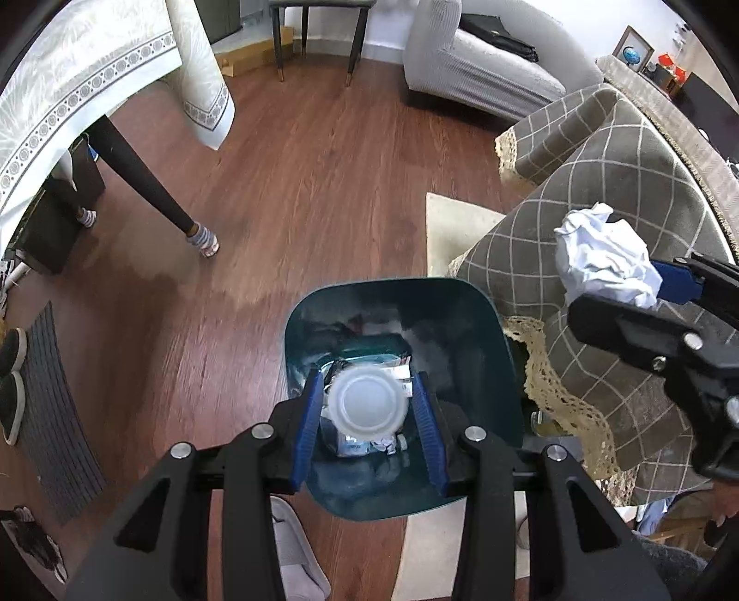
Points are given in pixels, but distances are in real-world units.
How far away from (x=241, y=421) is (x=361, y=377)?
0.433m

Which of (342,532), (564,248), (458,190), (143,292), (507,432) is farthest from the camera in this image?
(458,190)

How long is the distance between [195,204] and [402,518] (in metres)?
0.863

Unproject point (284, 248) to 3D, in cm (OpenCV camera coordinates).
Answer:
(-18.2, -12.7, 59.5)

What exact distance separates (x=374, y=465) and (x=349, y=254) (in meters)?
0.428

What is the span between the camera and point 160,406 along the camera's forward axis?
429 mm

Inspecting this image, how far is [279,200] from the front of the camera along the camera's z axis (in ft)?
2.105

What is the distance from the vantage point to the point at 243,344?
506 mm

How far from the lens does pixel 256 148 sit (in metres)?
0.708

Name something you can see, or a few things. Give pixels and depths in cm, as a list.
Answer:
- teal bin [503, 352]: 27.3 cm
- white-capped bottle [367, 402]: 12.2 cm
- floor [300, 194]: 65.6 cm

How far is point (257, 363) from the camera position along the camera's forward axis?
0.497 meters

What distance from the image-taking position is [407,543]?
1.309 feet

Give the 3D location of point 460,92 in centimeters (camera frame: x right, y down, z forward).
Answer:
(33.6, -77.0, 76.8)

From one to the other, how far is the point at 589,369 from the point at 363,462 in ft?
1.305

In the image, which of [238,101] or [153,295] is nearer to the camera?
[153,295]

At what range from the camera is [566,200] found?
18.5cm

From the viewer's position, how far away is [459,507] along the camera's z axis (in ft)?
1.433

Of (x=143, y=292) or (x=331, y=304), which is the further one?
(x=143, y=292)
